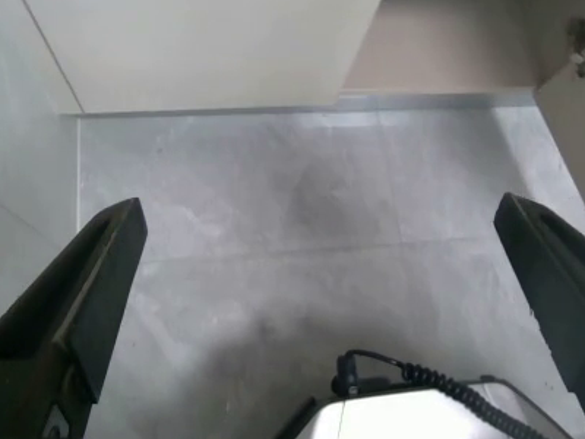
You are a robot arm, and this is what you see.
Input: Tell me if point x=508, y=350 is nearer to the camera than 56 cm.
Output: No
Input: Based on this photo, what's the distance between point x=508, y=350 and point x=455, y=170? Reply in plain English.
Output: ~35.5 cm
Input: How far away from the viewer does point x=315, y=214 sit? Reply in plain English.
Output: Point x=315, y=214 sits about 86.7 cm away.
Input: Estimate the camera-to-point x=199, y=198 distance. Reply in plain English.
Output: It's about 83.9 cm away.
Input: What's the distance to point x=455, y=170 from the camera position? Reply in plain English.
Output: Close to 93.8 cm.
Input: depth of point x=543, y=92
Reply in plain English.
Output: 85.4 cm or so.
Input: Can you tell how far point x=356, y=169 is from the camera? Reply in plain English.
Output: I'd estimate 90.6 cm.
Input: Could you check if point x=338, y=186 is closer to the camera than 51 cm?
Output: No
